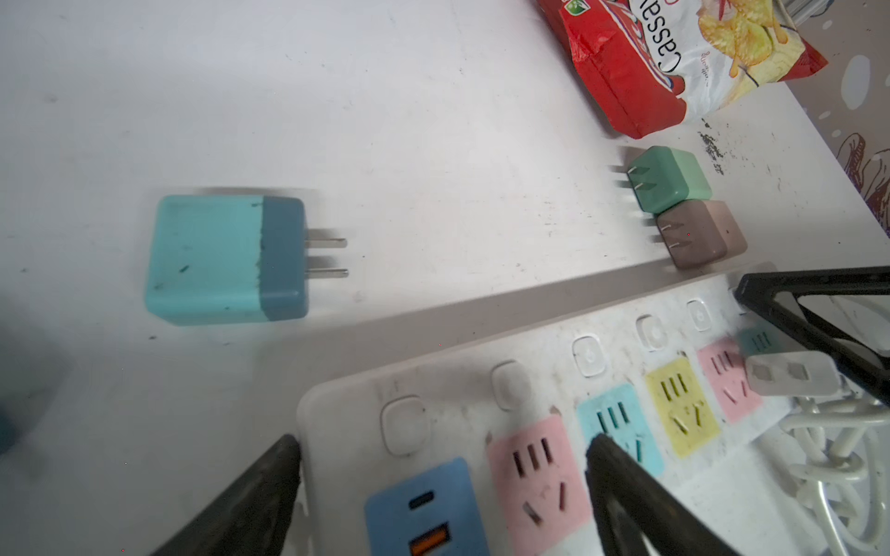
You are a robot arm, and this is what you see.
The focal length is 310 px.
> From where the fingers are now, what move reaches the teal plug @ (665, 174)? Give all three directions. Report lengths in inches.
right by 6.3in; up by 1.8in; forward by 6.4in
> Q: how far are the fingertips from the power strip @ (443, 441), in inches?
roughly 0.2in
